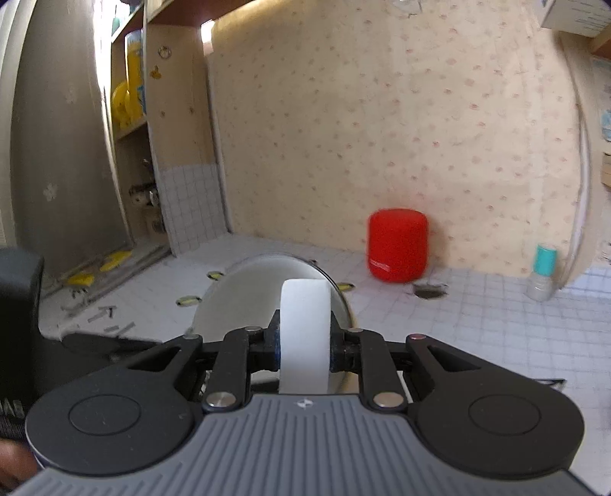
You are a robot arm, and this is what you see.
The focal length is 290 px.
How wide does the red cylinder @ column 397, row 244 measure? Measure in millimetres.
About 75 millimetres, judging by the image.
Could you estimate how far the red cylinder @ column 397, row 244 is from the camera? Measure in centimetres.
Maybe 30.5 centimetres.
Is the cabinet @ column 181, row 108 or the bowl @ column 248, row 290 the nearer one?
Closer: the bowl
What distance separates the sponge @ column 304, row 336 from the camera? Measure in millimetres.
Depth: 97 millimetres.
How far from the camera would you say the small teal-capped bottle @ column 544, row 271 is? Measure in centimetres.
Close to 22.4 centimetres.
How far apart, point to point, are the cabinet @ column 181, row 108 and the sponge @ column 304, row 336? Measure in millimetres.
I'd say 486 millimetres.
